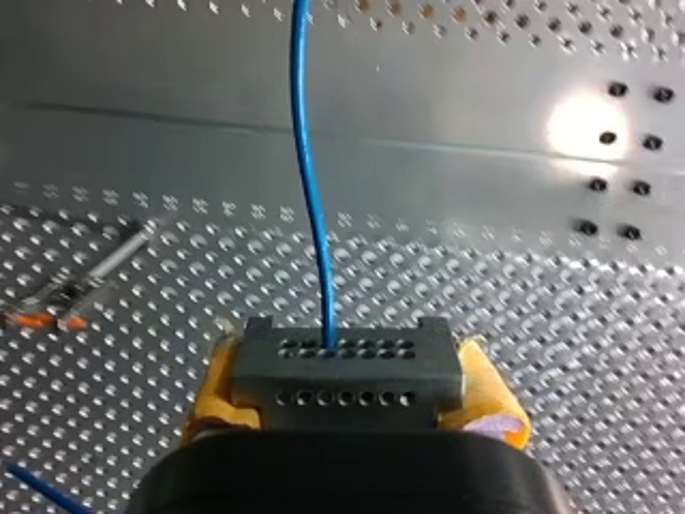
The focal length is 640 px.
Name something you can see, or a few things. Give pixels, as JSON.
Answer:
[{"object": "blue cable", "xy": [309, 193]}, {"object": "grey connector", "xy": [347, 358]}]

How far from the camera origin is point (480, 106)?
0.423 metres

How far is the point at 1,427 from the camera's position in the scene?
48.8 centimetres

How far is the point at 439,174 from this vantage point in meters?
0.436

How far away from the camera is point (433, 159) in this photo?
43.3cm

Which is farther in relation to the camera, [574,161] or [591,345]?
[591,345]

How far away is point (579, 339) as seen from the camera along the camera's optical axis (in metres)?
0.469

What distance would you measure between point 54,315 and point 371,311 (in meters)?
0.227

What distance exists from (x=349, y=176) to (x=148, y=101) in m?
0.140

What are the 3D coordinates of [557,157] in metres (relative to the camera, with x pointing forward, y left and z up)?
(0.433, -0.143, 0.066)

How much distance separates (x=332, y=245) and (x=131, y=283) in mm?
145

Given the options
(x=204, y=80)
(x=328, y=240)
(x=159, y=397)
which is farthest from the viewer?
(x=159, y=397)

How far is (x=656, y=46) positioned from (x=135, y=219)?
14.06 inches

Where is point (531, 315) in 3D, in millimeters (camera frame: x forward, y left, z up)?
(464, -136, -42)

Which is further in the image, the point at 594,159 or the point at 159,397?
the point at 159,397

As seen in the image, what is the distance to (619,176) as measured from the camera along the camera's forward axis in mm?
436

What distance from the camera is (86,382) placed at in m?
0.477

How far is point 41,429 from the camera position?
487 millimetres
